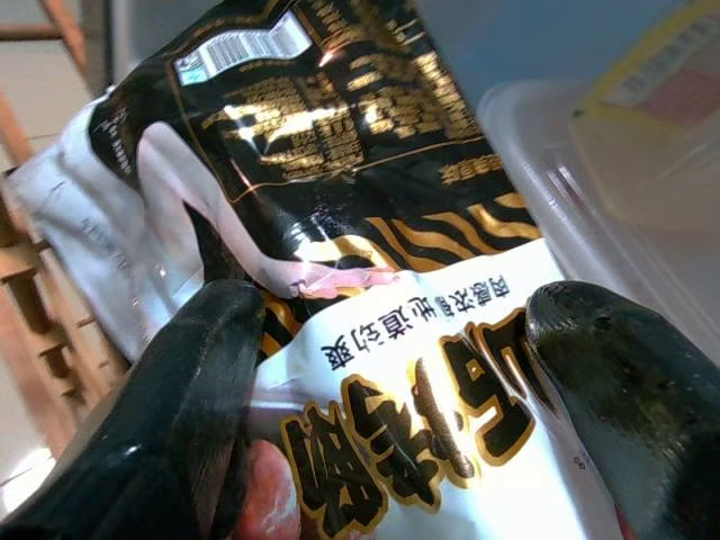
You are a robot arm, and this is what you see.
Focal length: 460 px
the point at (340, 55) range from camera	119 mm
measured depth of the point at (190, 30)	120 mm
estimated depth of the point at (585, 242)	128 mm
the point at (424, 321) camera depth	92 mm
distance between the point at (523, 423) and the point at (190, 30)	125 mm
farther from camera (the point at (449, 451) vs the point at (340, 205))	the point at (340, 205)
